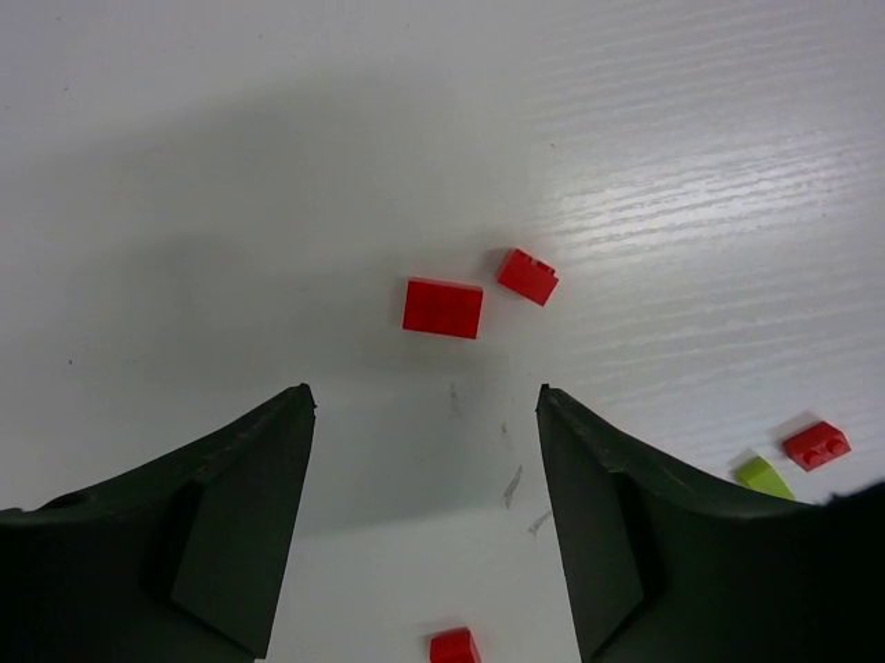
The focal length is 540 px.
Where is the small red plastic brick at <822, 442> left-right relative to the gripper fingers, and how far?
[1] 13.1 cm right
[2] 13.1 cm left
[1] 13.1 cm right

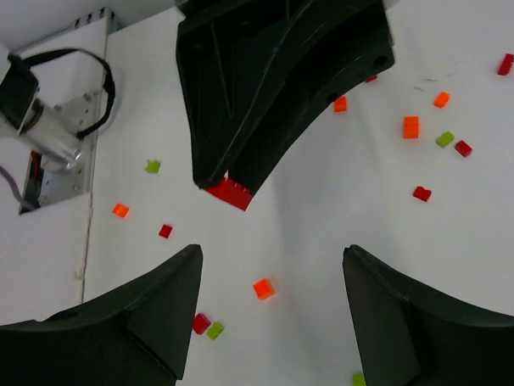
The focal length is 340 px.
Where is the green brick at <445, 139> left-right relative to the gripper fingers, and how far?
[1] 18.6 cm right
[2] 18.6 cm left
[1] 18.6 cm right

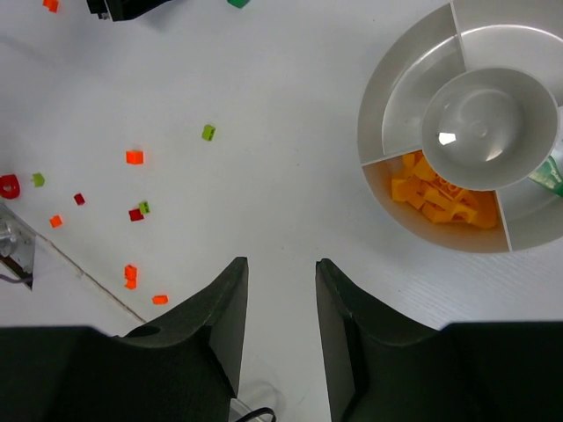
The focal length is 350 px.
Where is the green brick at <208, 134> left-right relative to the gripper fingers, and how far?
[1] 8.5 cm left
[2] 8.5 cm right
[1] 8.5 cm left

